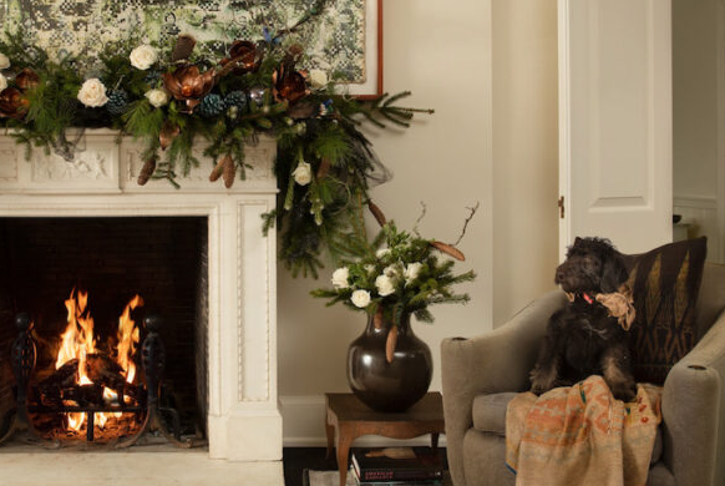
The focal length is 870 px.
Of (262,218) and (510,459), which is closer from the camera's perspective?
(510,459)

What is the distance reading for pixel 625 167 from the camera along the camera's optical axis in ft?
12.3

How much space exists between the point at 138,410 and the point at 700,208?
14.6 feet

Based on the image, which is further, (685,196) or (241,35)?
(685,196)

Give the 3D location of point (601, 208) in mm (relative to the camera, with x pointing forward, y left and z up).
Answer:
(3699, -980, 147)

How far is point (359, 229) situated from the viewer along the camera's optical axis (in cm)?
351

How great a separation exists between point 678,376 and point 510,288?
1.41 m

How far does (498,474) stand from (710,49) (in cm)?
454

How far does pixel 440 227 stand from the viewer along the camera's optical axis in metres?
3.77

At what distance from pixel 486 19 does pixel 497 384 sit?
1.63 metres

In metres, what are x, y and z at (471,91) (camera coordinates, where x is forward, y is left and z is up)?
(3.73, -0.46, 0.65)

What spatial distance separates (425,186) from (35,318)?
6.21 feet

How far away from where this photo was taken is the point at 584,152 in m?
3.65

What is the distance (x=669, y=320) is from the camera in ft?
9.63

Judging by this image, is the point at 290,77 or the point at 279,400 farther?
the point at 279,400

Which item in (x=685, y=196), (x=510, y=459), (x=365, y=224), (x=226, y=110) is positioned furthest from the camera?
(x=685, y=196)

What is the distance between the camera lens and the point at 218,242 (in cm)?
337

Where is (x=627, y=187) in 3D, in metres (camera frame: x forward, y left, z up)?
(3.75, -1.10, 0.24)

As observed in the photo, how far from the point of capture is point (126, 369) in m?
3.80

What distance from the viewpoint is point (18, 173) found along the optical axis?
3.25 metres

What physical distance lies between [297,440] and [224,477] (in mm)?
548

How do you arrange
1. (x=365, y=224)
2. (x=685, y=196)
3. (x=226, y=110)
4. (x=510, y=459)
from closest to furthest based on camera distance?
(x=510, y=459) < (x=226, y=110) < (x=365, y=224) < (x=685, y=196)

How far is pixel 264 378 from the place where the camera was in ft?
11.2
